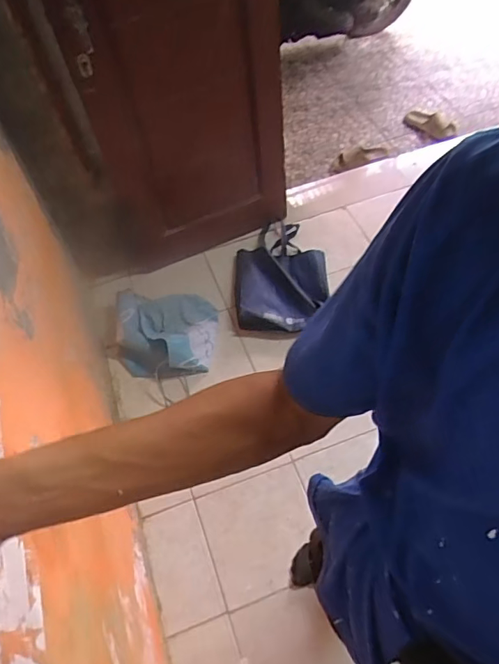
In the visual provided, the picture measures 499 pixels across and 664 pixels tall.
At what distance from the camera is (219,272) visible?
1.842 m

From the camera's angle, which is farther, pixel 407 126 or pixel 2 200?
pixel 407 126

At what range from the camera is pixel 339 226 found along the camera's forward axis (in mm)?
1974

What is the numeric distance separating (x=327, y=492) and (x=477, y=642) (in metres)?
0.215

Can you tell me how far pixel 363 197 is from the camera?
2055 mm

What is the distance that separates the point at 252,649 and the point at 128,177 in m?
1.360

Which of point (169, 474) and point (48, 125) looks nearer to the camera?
point (169, 474)

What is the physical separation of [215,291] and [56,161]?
659 mm

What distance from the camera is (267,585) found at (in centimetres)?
126.0

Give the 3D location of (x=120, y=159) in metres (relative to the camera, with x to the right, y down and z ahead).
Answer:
(-0.392, -0.523, 1.513)

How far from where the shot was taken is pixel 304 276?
5.949 ft

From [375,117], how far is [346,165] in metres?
0.490

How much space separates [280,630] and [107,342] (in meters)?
1.032

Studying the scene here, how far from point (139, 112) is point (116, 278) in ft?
2.106

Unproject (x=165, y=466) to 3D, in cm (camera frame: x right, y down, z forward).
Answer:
(-6.3, 10.1, 37.3)

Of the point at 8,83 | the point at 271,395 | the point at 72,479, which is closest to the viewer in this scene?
the point at 72,479

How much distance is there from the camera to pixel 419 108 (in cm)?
252.4

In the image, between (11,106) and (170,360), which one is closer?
(11,106)

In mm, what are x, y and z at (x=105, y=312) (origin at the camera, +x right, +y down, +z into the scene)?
(-542, -75, 1879)

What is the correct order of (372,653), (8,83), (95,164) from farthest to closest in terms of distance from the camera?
1. (95,164)
2. (8,83)
3. (372,653)

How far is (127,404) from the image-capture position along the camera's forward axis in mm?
1521

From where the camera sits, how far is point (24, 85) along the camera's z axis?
1.229 metres

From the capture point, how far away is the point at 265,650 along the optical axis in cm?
117.3
